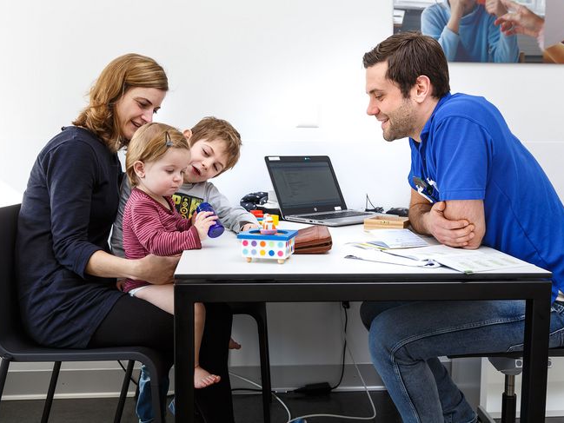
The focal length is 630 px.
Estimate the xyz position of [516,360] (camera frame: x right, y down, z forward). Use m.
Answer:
(0.66, 0.42, 1.76)

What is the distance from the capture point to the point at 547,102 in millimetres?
2872

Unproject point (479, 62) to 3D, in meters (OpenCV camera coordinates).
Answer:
(0.88, -0.66, 2.82)

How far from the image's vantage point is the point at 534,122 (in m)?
2.87

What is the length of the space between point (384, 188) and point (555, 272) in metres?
1.19

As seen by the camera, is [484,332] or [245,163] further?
[245,163]

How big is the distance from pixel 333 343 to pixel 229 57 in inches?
53.7

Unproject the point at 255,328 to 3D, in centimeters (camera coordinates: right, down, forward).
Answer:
(-12, 53, 283)

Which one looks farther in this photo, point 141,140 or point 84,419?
point 84,419

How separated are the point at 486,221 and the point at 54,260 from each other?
48.0 inches

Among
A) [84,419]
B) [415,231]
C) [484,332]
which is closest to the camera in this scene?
[484,332]

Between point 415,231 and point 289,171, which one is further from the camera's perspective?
point 289,171

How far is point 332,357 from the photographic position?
9.46 feet

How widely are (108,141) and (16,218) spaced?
347 millimetres

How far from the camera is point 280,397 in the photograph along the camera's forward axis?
2.79 metres

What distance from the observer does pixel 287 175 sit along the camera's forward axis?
2.62 metres

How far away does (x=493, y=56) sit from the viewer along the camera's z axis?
2811 millimetres

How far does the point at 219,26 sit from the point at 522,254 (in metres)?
1.64

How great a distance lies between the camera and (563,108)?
2876 mm

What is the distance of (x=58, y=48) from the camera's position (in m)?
2.66

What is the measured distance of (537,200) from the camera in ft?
5.71

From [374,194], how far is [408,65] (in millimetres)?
1002

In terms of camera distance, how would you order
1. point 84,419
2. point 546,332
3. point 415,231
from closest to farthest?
point 546,332 → point 415,231 → point 84,419
